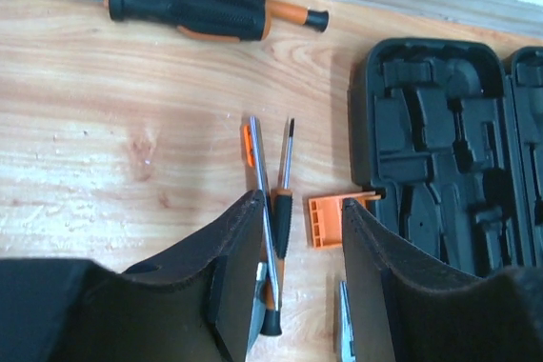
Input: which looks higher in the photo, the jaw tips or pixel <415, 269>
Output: the jaw tips
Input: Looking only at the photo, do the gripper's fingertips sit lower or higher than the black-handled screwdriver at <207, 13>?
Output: lower
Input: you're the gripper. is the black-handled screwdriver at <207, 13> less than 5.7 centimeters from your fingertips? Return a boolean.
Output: false
